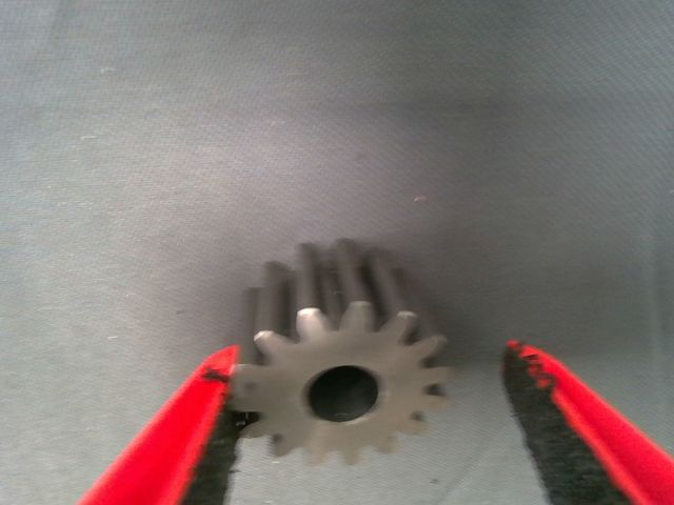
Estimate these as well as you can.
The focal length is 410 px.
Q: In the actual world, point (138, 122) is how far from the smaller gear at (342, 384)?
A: 0.065 m
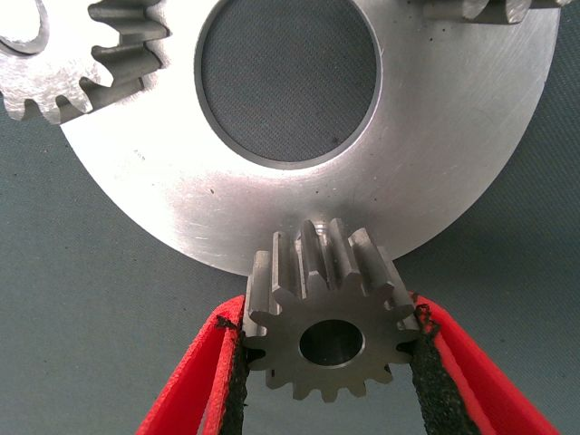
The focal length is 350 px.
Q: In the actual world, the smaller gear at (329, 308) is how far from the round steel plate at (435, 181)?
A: 0.056 m
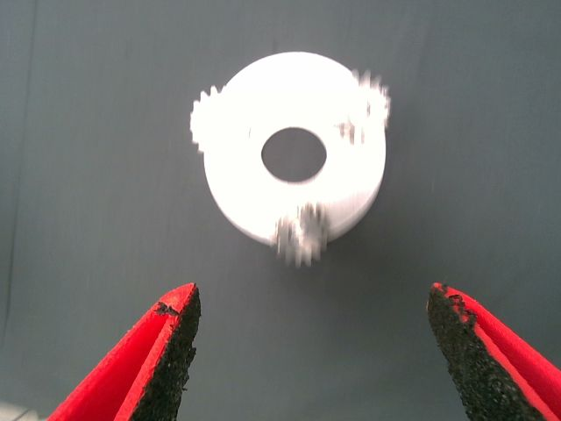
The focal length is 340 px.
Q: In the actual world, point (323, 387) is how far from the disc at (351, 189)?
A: 0.180 m
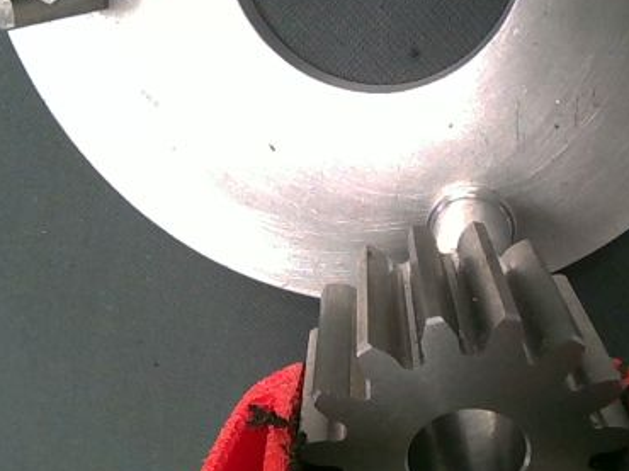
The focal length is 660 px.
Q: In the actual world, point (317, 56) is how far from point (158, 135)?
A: 0.033 m
